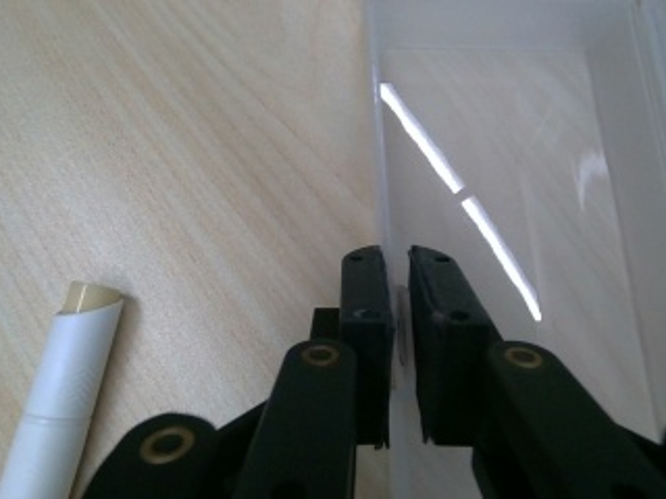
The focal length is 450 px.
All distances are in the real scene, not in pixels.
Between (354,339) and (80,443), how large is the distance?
68mm

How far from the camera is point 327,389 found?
61mm

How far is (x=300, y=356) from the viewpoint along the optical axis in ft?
0.224

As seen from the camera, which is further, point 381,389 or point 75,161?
point 75,161

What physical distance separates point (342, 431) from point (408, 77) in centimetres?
10.8

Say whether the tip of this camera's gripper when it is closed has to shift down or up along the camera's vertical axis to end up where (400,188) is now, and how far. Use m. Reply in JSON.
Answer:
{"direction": "up", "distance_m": 0.025}

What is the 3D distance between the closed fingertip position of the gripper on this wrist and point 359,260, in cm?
2.1

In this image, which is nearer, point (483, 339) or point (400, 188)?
point (483, 339)

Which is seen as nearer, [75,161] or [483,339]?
[483,339]

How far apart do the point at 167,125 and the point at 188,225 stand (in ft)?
0.095

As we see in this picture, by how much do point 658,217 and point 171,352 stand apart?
13.7 centimetres

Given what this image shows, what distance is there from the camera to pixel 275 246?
4.63 inches

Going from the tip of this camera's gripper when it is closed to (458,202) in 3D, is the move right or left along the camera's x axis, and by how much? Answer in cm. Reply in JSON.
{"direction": "right", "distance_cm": 2.2}

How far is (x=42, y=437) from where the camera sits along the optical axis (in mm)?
94

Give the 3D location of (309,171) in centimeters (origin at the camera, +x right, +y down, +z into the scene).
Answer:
(-0.6, -2.1, 12.3)

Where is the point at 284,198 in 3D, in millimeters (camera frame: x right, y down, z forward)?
(-13, -14, 121)

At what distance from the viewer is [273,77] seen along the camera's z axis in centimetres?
12.9

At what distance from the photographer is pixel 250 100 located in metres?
0.127

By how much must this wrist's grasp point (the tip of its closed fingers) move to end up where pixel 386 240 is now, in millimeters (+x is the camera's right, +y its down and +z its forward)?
(1, -11, 6)

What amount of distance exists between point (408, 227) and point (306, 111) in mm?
43

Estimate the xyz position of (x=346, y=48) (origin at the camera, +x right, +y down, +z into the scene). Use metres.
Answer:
(0.004, -0.059, 0.132)

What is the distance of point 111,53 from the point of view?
127 mm

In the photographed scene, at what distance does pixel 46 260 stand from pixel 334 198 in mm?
73

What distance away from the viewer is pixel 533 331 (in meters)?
0.116

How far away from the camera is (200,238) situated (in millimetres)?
117
